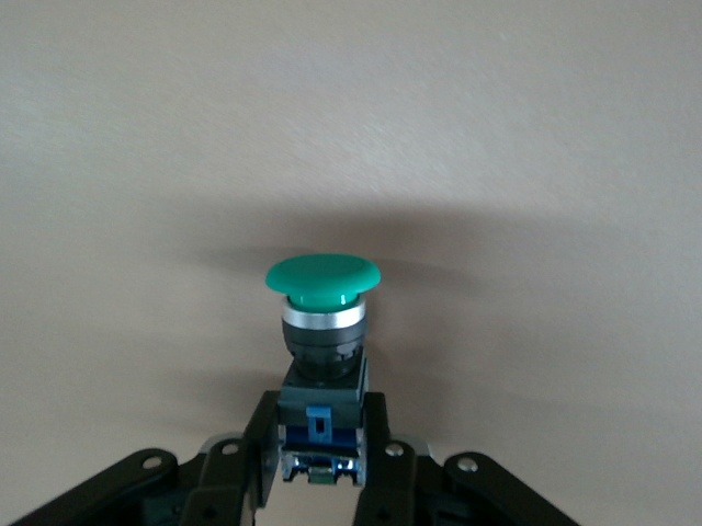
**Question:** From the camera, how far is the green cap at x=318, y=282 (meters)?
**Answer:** About 0.135 meters from the camera.

